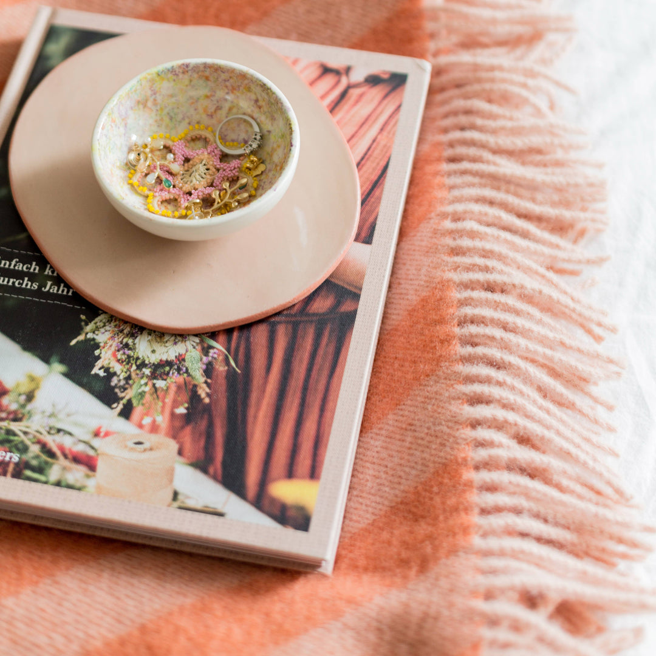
Compared to 4 centimeters, is the white ceramic bowl wider?

Yes.

Would you mind estimating how wide the pink ceramic dish located at x=158, y=260 is? Reply in plain English.

Around 16.0 centimeters, I'd say.

